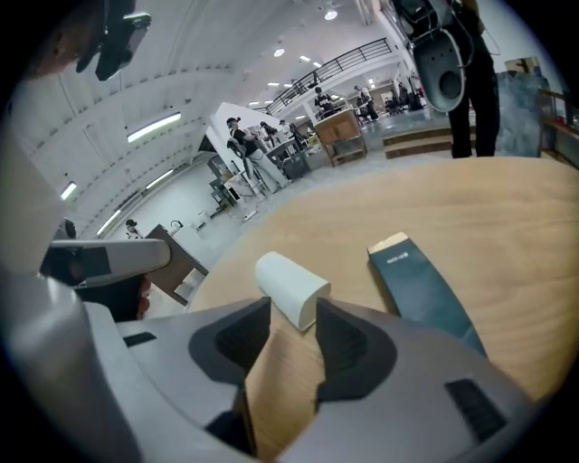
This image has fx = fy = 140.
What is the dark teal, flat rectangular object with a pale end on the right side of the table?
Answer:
A small dark teal box or packet
Estimate, in the real 3D scene, the distance from pixel (351, 217) to the spot at (291, 287). Answer in centimeters.
Answer:
14.1 centimetres
please estimate depth for the spot at (291, 287)
Answer in centimeters.
Answer:
11.5 centimetres
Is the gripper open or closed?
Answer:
Partly open
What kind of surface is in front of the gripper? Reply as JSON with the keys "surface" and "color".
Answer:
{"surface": "tabletop", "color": "light wood"}
